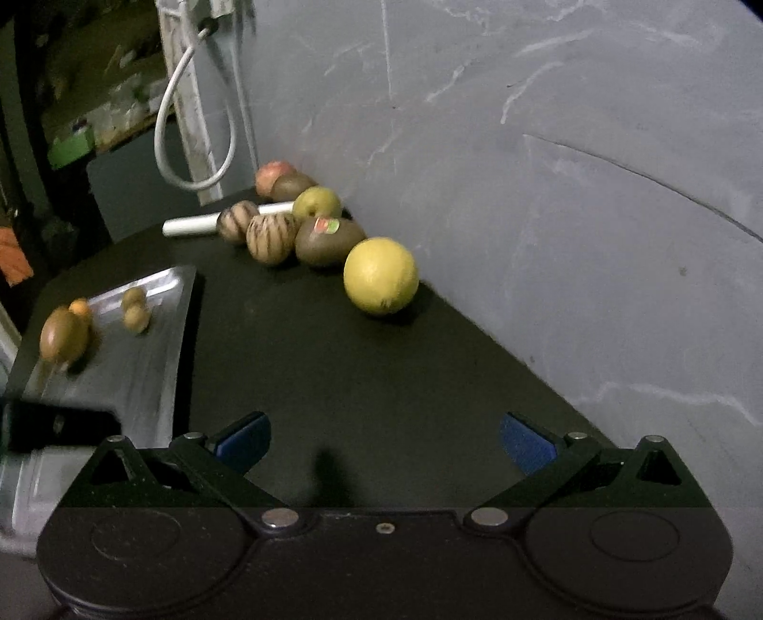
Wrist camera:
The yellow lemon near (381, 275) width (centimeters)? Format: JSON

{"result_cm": 5.4}

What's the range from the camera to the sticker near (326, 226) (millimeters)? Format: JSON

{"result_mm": 304}

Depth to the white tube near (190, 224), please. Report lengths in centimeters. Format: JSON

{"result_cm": 41.6}

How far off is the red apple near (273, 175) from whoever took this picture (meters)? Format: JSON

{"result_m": 0.454}

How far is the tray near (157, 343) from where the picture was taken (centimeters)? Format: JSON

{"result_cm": 27.0}

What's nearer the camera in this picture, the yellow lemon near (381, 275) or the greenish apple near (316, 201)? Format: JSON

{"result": "yellow lemon"}

